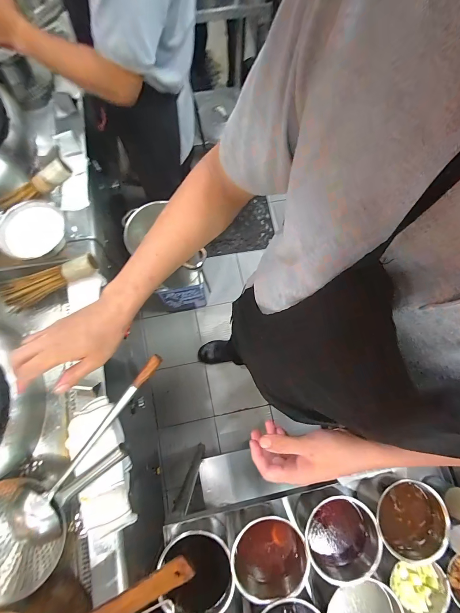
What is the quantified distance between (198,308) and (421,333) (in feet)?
4.68

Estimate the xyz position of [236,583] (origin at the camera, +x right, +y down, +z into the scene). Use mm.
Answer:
(13, 546, 487)

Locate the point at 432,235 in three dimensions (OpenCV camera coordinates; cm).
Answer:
(12.1, -4.1, 16.5)

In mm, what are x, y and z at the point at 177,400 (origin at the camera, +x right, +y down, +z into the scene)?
(-285, 519, 1408)

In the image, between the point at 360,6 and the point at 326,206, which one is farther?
the point at 326,206

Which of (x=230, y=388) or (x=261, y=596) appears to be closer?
(x=261, y=596)

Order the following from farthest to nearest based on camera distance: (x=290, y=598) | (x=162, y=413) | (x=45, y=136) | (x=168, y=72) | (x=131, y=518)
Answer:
(x=162, y=413)
(x=45, y=136)
(x=168, y=72)
(x=131, y=518)
(x=290, y=598)

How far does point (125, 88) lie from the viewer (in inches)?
26.51

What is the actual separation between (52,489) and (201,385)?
913mm

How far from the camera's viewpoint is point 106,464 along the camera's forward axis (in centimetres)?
55.7

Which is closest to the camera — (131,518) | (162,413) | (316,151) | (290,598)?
(316,151)

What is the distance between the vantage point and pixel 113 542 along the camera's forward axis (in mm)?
589

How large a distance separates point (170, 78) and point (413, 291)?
868 millimetres

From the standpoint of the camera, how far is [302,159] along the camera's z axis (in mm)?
240

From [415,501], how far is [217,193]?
0.77 m

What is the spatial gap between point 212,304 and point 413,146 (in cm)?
143.3

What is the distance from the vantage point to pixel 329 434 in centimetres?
32.3

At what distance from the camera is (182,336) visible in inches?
59.73

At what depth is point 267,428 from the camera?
396 millimetres

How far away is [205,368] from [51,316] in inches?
33.71

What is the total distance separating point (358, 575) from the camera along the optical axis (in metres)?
0.51

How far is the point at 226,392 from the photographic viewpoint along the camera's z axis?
1.45 meters

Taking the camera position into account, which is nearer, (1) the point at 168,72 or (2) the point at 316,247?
(2) the point at 316,247
